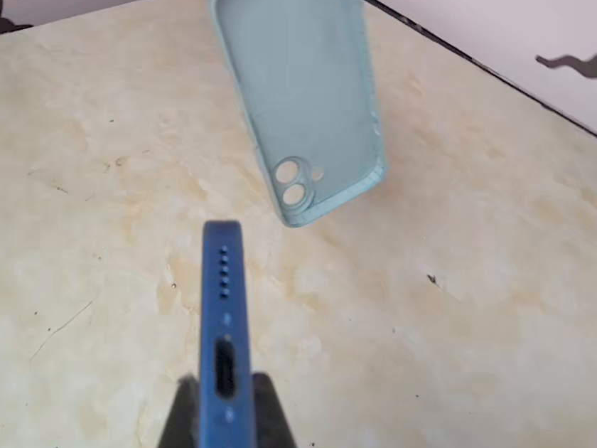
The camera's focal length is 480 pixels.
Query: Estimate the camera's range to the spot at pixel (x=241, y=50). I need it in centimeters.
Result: 22.5 cm.
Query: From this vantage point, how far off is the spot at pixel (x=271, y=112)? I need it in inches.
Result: 9.9 in.
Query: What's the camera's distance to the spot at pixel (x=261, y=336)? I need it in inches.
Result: 14.3 in.
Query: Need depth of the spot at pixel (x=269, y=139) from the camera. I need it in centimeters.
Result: 26.2 cm.
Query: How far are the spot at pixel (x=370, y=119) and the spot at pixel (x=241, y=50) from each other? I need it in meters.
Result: 0.092 m.
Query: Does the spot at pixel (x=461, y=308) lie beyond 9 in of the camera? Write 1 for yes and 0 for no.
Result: 1
